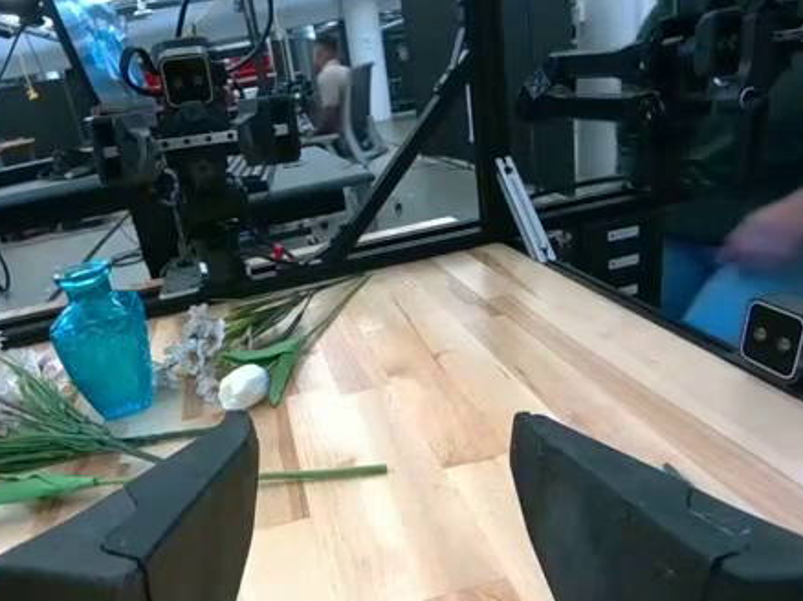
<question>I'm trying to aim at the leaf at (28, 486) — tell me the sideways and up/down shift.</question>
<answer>left 22cm, down 19cm</answer>
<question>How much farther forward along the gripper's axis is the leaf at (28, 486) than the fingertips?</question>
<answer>~25cm</answer>
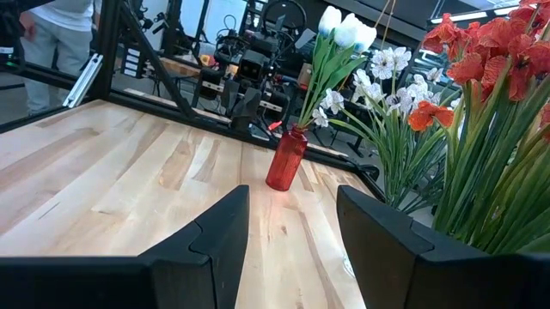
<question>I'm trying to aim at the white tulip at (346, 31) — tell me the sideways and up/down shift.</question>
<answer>right 11cm, up 8cm</answer>
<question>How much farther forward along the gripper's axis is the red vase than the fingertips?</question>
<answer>~41cm</answer>
